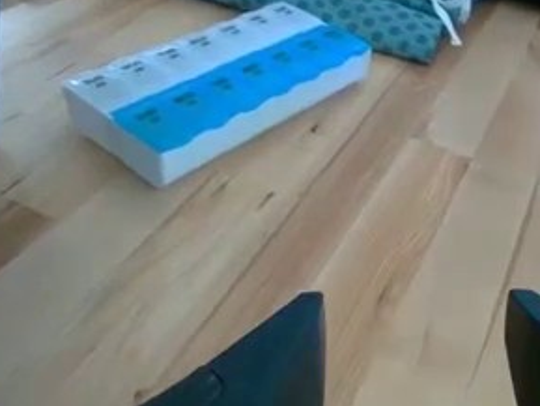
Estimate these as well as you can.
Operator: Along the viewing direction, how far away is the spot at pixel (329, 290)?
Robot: Depth: 300 mm.
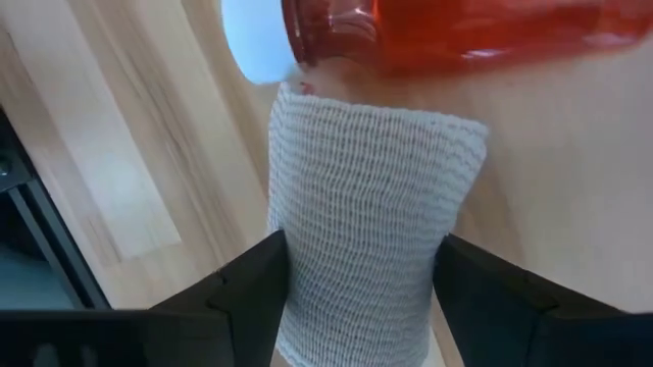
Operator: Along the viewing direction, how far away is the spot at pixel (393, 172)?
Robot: Depth: 82 mm.
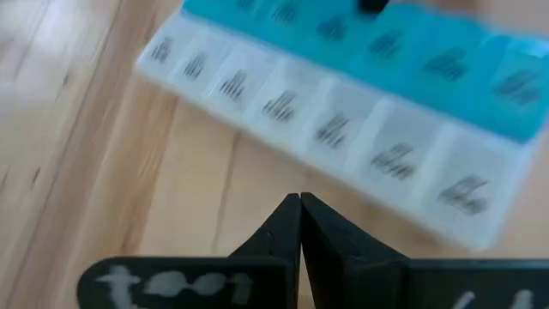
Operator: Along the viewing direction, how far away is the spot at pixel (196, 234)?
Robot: Depth: 145 mm.
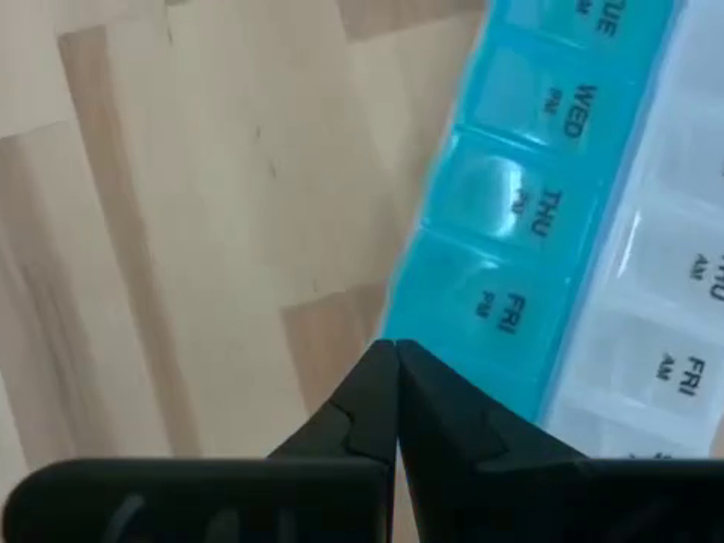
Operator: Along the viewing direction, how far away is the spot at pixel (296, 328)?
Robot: Depth: 153 mm.
